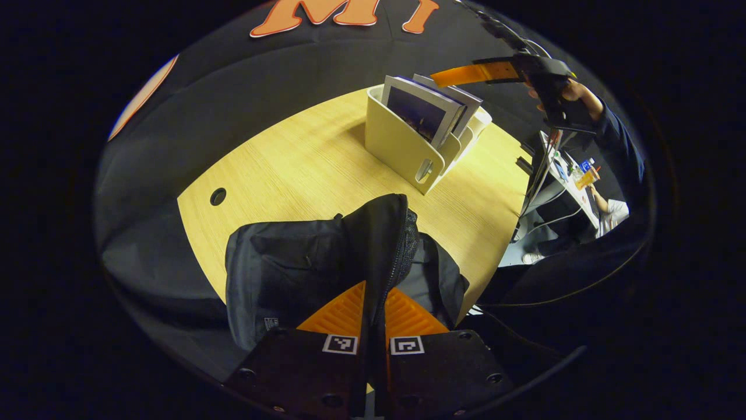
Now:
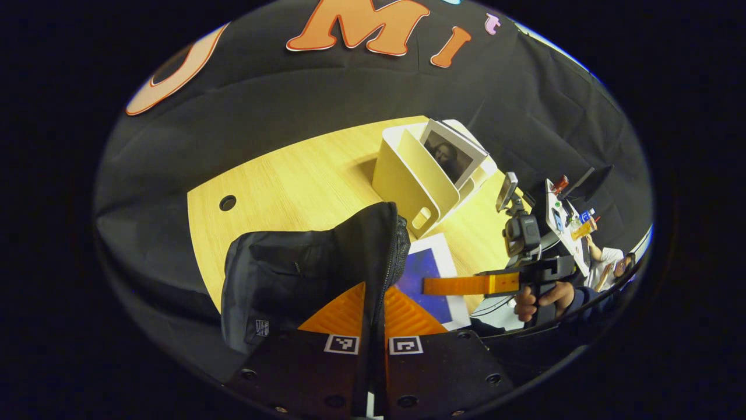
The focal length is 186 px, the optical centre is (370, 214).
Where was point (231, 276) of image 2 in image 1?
[233, 272]
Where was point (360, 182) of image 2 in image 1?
[352, 146]
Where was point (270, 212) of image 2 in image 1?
[263, 194]
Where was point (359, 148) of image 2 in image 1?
[344, 115]
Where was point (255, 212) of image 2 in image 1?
[247, 198]
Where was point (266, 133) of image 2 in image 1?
[245, 118]
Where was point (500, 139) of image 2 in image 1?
[485, 95]
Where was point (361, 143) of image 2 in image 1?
[346, 111]
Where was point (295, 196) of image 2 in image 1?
[287, 172]
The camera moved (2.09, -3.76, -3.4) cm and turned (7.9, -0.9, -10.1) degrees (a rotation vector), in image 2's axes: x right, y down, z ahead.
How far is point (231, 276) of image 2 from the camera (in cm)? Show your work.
Match in image 1: (233, 272)
Lens distortion: too large to triangulate
Depth ≈ 27.6 cm
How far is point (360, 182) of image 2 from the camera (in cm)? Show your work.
Match in image 1: (352, 146)
Lens distortion: too large to triangulate
Depth ≈ 54.1 cm
